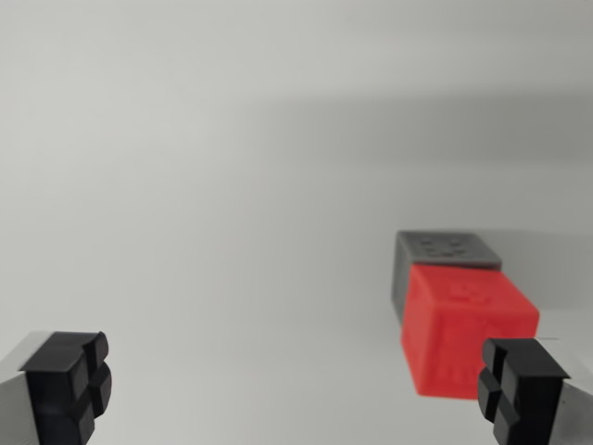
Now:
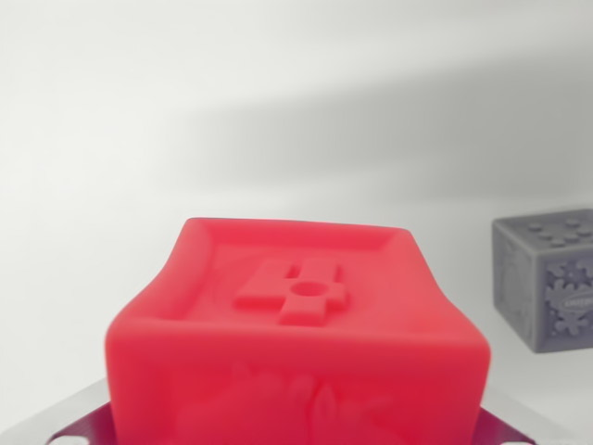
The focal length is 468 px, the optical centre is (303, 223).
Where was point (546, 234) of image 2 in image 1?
[431, 247]
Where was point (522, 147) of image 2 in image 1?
[425, 178]
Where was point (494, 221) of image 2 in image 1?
[398, 232]
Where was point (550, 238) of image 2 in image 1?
[432, 250]
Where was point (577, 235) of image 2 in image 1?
[453, 251]
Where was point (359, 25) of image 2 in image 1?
[309, 66]
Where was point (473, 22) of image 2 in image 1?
[396, 77]
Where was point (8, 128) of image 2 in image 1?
[21, 104]
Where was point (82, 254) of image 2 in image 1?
[67, 213]
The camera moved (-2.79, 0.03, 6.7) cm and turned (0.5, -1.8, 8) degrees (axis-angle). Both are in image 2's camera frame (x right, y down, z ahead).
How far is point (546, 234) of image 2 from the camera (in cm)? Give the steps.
Same point in image 1: (431, 247)
Lens distortion: small
Without the rotation = (431, 247) rotated by (-0.5, 1.8, -8) degrees = (449, 232)
Parallax in x = 449 - 546 = -97 px
Pixels from centre = 449 - 303 = 146 px
Depth = (focal length × move right - pixels from centre × move ahead) / parallax = (468 × (-2.79) - 146 × 6.7) / (-97) = (-1305.72 - 978.2) / (-97) = -2283.92 / (-97) = 23.5 cm
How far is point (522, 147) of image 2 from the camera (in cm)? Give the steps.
Same point in image 1: (425, 178)
Lens distortion: small
Without the rotation = (425, 178) rotated by (-0.5, 1.8, -8) degrees = (433, 164)
Parallax in x = 433 - 522 = -89 px
Pixels from centre = 433 - 303 = 130 px
Depth = (focal length × move right - pixels from centre × move ahead) / parallax = (468 × (-2.79) - 130 × 6.7) / (-89) = (-1305.72 - 871) / (-89) = -2176.72 / (-89) = 24.5 cm
